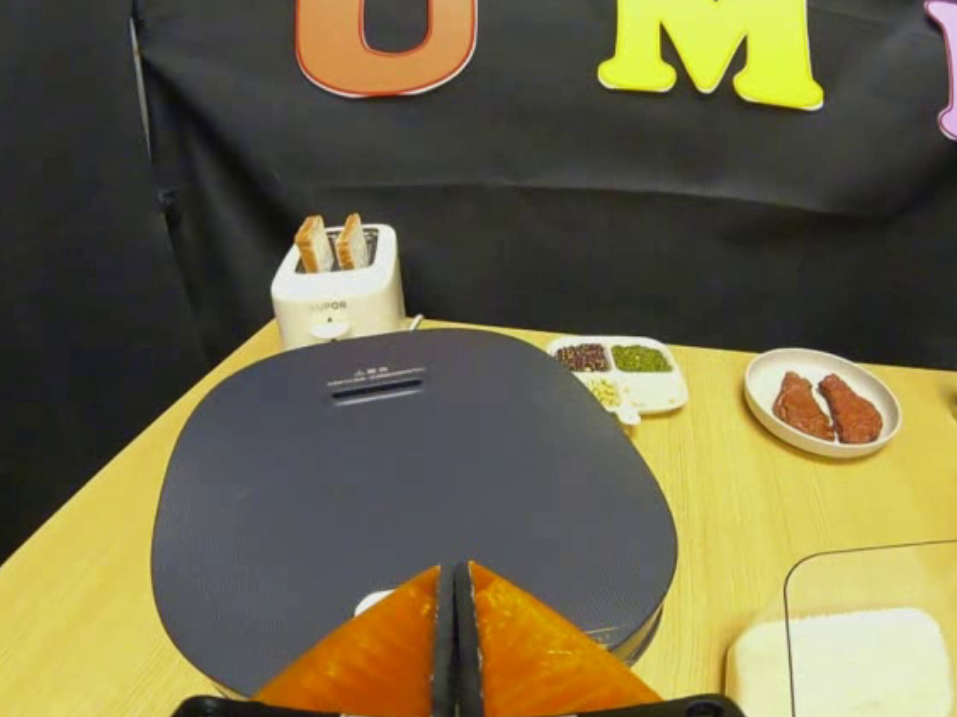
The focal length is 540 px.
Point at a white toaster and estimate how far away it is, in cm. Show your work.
Pixel: (330, 303)
Opposite edges: (271, 295), (400, 273)
Span in pixels = sqrt((400 - 271)**2 + (295 - 273)**2) = 131 px
Actual span ~ 13.9 cm
Depth = focal length * actual span / span in pixels = 540 * 13.9 / 131 = 57.3 cm
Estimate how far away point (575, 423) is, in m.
0.216
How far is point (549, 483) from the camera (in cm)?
19.0
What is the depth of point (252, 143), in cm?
77.3
